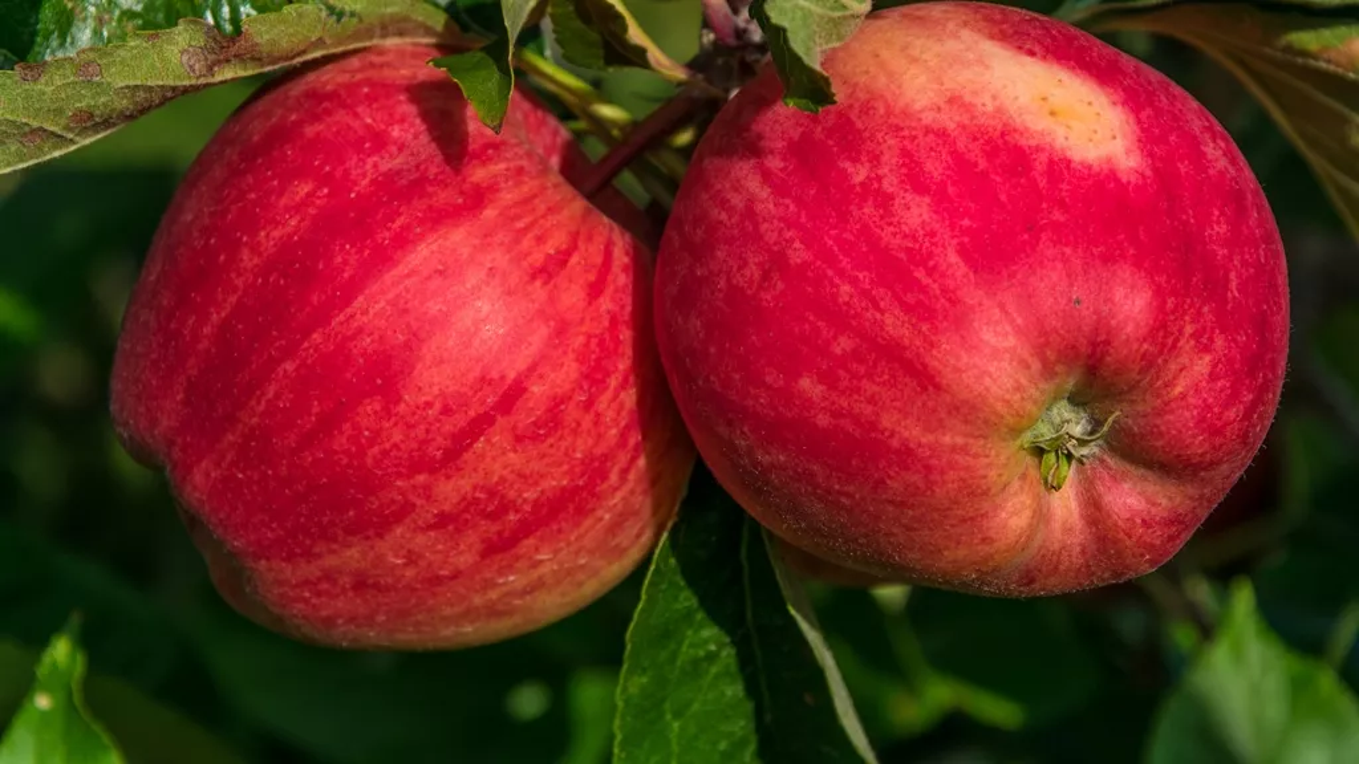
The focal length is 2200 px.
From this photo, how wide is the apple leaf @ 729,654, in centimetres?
~3.6 centimetres.
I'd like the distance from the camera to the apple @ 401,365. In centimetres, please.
~24.6 centimetres.
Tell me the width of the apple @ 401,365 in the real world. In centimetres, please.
~6.9 centimetres.
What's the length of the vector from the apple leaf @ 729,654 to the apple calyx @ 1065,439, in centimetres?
~6.0 centimetres.
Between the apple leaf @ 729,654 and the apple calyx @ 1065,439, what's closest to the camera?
The apple calyx.
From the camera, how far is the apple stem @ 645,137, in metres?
~0.269 metres.
